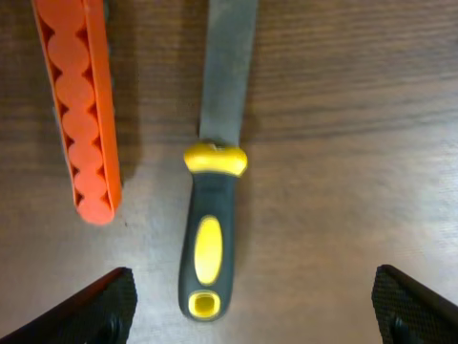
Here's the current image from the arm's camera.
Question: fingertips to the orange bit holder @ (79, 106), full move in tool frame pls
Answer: 0.062 m to the left, 0.045 m up, 0.037 m forward

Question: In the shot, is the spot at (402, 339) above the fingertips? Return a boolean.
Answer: false

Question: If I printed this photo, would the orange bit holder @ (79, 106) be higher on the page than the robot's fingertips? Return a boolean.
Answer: true

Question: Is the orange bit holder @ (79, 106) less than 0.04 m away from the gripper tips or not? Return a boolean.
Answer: false

